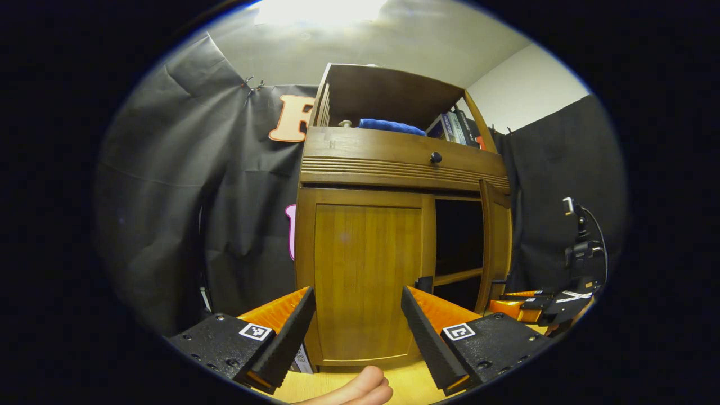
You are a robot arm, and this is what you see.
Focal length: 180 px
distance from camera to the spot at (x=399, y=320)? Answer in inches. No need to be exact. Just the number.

12

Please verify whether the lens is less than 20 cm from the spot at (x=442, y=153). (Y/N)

N.

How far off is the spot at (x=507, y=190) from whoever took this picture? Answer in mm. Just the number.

370

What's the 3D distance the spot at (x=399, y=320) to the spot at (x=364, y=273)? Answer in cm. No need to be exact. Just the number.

15

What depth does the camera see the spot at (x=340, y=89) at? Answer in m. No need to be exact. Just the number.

0.58

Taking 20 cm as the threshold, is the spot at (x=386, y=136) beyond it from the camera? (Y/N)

Y.

